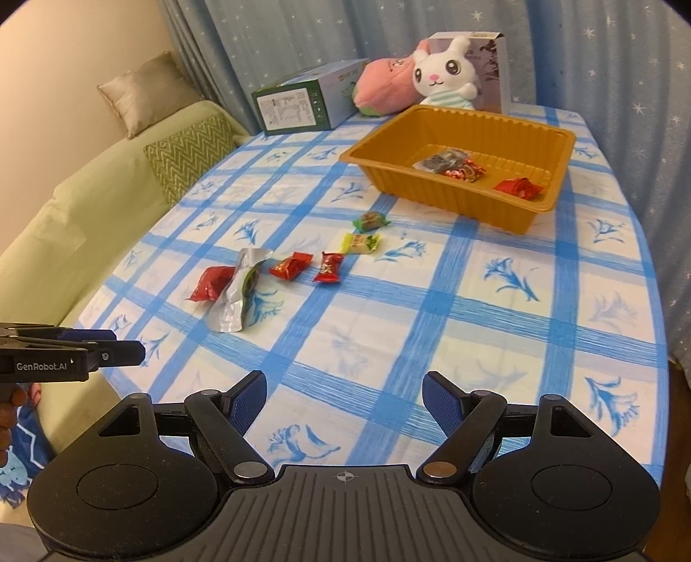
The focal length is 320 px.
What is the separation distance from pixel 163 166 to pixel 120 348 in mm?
1294

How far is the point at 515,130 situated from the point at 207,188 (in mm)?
586

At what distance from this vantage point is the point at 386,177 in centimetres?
38.6

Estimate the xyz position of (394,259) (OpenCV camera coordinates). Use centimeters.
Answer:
(5.5, -4.3, 34.5)

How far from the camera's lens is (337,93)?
0.626 meters

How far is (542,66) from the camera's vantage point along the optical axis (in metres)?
0.514

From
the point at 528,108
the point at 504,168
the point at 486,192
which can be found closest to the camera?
the point at 486,192

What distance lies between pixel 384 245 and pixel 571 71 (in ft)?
2.234

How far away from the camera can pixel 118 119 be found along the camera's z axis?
3.806ft

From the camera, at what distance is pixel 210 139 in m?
1.229

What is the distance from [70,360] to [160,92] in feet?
5.358

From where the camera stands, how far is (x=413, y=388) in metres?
0.245

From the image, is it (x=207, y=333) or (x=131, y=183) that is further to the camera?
(x=131, y=183)

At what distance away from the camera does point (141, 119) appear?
112.7 centimetres

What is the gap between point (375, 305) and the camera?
31.0 cm

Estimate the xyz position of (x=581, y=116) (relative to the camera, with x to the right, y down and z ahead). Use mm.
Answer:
(566, -437, 522)

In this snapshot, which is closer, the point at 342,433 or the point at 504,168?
the point at 342,433

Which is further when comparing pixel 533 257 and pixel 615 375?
pixel 533 257

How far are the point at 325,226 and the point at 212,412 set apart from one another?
1.177 feet

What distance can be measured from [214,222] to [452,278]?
39.8 centimetres

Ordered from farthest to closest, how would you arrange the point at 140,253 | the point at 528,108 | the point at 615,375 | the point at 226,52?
the point at 226,52, the point at 528,108, the point at 140,253, the point at 615,375

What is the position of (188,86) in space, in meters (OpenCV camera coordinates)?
(-0.803, -1.099, 1.268)

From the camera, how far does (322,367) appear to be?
0.914ft
